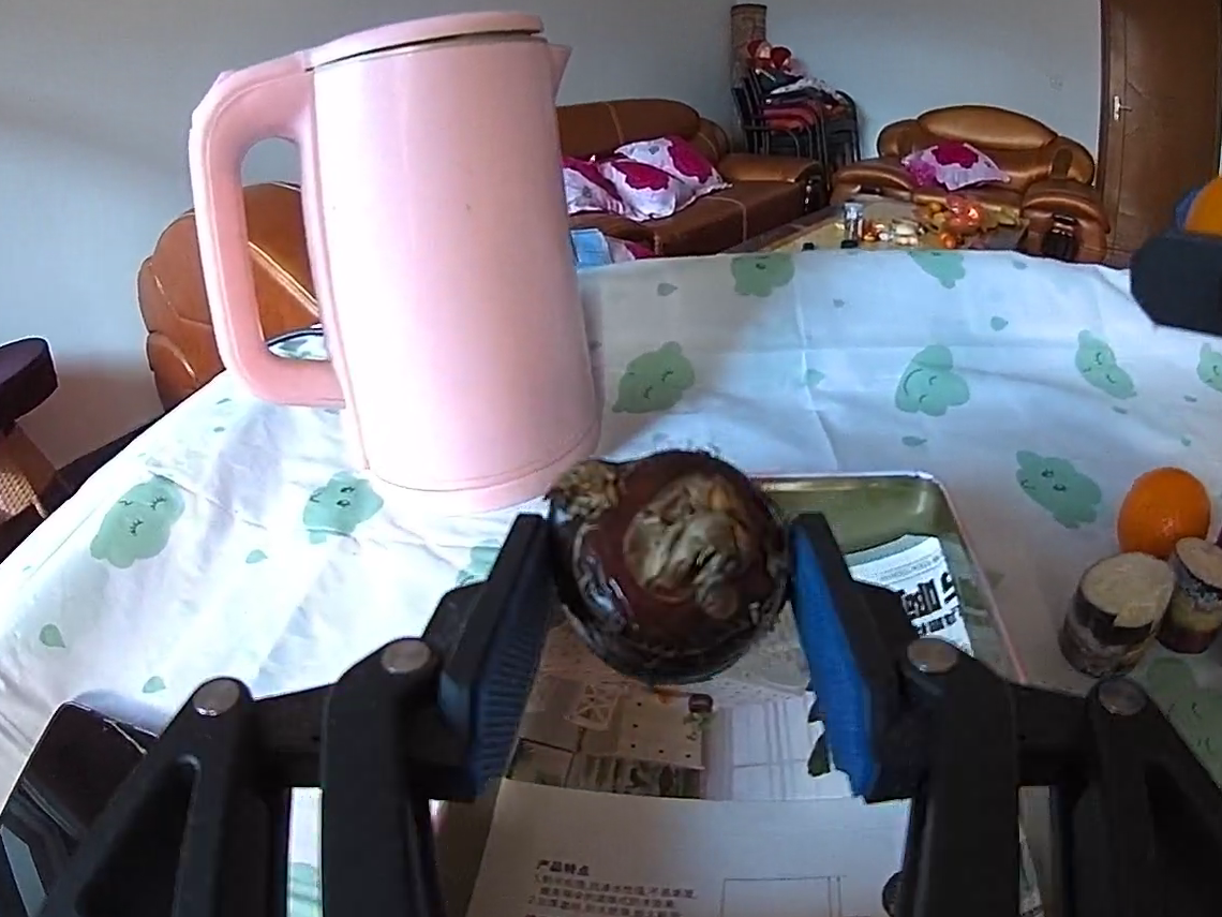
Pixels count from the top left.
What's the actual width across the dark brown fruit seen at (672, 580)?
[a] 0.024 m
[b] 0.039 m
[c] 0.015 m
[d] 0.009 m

b

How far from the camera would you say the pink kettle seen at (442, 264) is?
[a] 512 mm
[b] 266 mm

b

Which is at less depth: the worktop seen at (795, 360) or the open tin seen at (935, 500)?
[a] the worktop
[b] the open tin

b

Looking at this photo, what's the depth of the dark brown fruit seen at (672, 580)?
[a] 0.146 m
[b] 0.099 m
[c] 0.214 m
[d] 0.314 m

b

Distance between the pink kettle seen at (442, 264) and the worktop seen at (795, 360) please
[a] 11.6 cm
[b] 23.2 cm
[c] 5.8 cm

b

